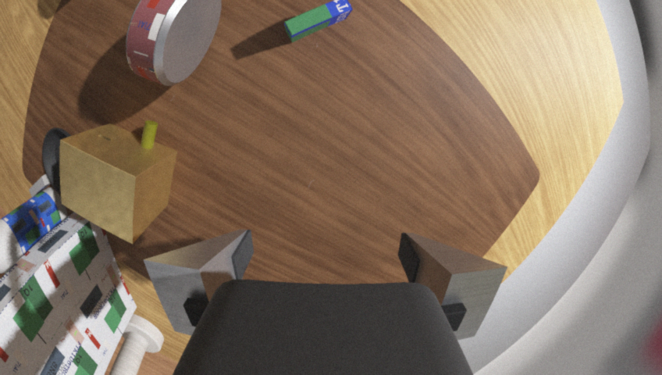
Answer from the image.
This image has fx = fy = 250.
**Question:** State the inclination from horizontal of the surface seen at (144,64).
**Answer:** 45 degrees

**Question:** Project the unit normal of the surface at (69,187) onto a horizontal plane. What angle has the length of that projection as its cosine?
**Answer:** 90 degrees

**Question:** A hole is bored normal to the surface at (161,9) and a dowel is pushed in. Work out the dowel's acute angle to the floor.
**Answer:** 82 degrees

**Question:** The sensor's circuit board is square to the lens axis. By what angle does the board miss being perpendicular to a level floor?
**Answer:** 67 degrees

